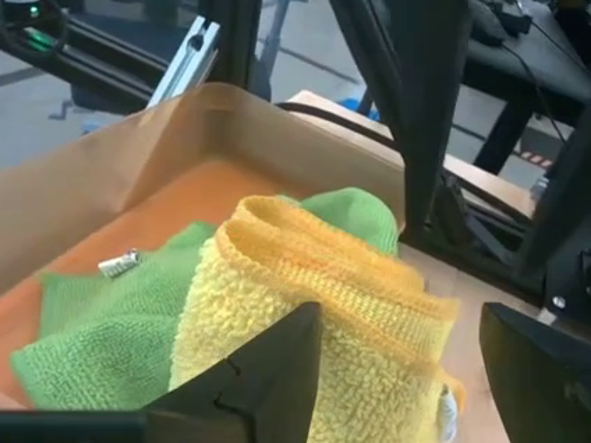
Query: Determine whether the orange tray @ 16,305 is within 44 cm of the end-effector fingertips.
(a) Yes
(b) No
Result: a
